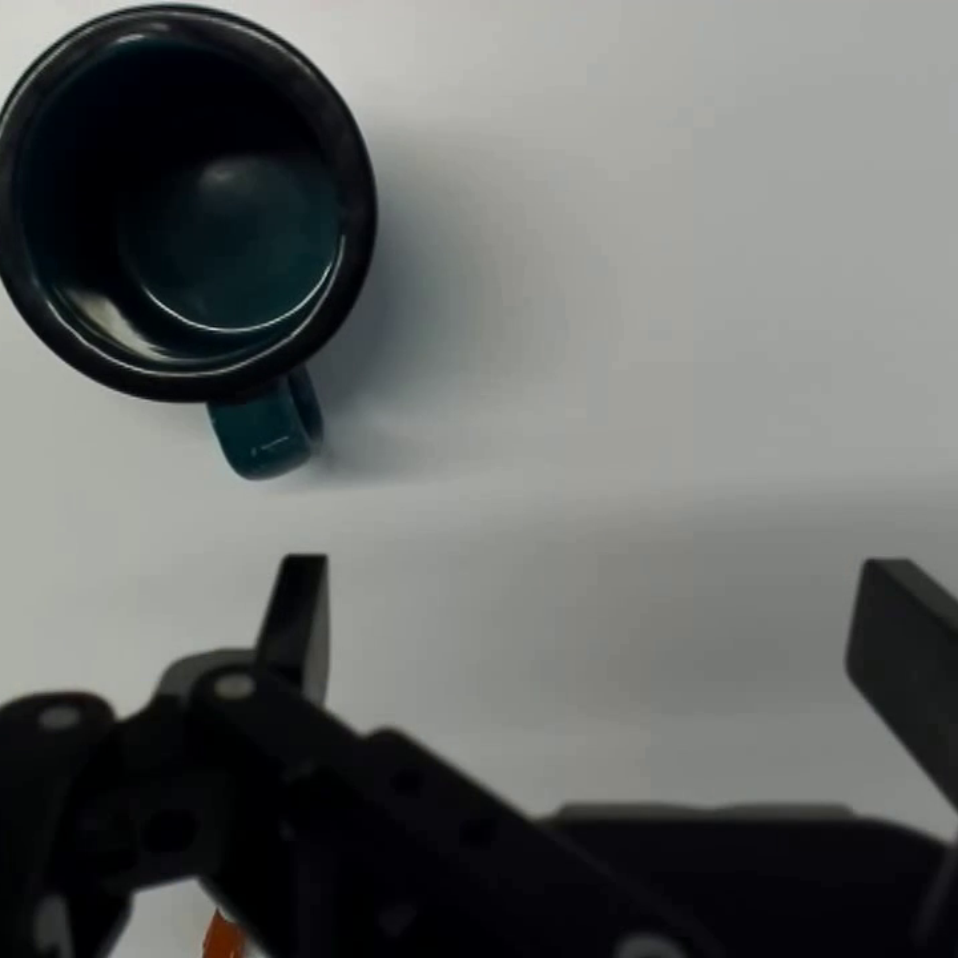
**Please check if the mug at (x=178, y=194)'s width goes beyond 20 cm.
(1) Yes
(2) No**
2

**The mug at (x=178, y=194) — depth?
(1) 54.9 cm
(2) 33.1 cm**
2

